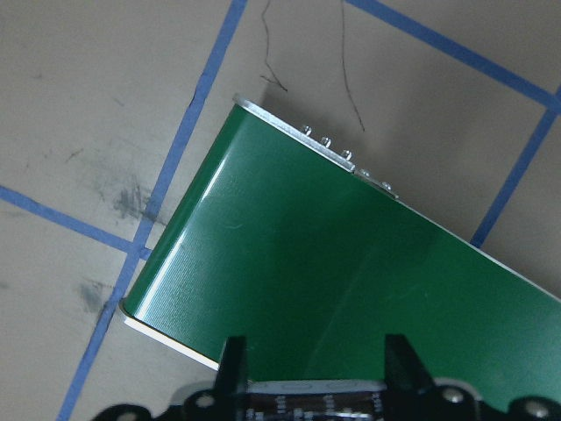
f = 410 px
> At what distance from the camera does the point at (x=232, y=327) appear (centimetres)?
26.2 cm.
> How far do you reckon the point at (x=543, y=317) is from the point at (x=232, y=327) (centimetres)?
20.3 cm.
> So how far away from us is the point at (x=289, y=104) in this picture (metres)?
0.303 m.
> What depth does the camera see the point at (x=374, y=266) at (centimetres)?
25.6 cm.
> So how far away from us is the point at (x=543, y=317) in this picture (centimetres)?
26.5 cm.
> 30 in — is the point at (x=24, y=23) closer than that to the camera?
Yes.
